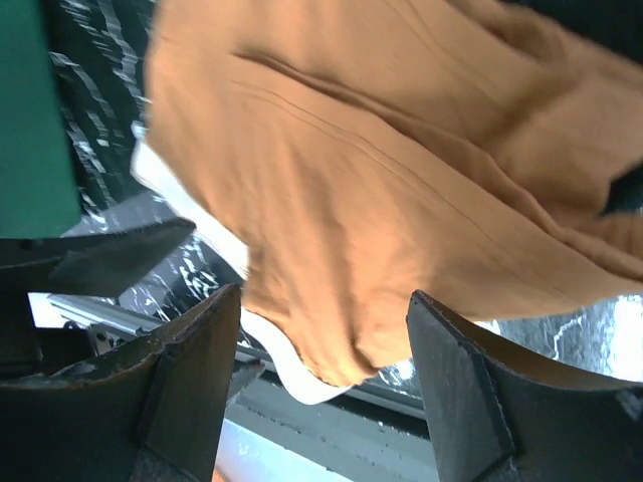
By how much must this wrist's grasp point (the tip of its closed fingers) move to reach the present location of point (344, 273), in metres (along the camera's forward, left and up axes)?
(0.051, -0.011, 0.005)

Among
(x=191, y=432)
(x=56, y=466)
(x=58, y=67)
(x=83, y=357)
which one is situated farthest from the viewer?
(x=58, y=67)

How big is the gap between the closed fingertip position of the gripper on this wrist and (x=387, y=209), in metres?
0.048

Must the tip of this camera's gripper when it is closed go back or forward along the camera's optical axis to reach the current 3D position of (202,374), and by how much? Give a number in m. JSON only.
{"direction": "back", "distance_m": 0.046}

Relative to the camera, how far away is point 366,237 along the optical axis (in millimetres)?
183

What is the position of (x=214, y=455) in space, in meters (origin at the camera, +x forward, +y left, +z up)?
(0.115, 0.033, -0.062)

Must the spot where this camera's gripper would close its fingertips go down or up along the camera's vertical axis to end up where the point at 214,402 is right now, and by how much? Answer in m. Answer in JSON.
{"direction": "down", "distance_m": 0.026}

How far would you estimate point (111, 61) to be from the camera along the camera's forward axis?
227mm

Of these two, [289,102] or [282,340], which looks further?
[282,340]

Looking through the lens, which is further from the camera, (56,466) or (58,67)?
(58,67)

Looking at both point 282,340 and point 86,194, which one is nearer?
point 282,340

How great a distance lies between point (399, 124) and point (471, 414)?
0.106m

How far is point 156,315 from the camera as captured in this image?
17.24 inches

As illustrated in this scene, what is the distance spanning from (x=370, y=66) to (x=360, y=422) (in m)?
0.264

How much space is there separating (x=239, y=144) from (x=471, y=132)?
0.384 feet

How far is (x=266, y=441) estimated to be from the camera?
1.508 feet

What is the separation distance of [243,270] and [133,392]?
0.626 ft

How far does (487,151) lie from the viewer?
5.40 inches

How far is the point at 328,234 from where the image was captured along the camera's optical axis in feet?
0.630

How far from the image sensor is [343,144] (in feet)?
0.542

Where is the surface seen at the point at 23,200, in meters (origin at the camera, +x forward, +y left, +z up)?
(0.303, 0.235, 0.035)

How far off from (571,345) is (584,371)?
0.110 metres

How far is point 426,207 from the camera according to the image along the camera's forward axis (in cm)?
15.6

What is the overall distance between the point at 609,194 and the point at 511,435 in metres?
0.097

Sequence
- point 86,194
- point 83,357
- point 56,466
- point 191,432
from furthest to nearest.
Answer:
point 86,194 → point 83,357 → point 191,432 → point 56,466

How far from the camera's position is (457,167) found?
5.70 inches

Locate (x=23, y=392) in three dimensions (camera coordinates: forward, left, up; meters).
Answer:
(0.043, 0.034, -0.016)
